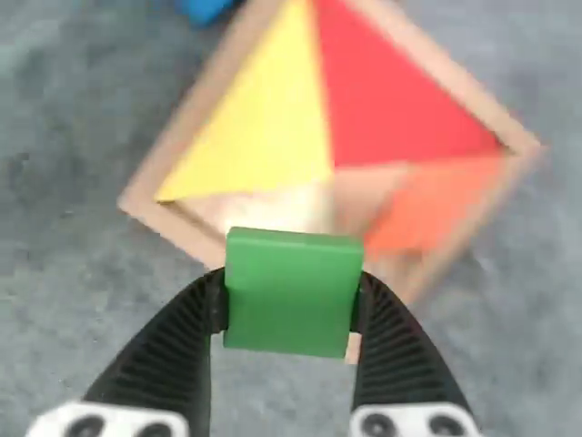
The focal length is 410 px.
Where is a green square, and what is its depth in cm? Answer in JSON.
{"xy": [292, 281], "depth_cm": 11.4}
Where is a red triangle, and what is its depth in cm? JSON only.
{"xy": [391, 113], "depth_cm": 16.3}
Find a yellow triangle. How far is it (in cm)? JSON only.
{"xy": [264, 140], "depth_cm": 16.0}
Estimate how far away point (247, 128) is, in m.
0.158
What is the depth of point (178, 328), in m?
0.099
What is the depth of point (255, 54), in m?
0.153
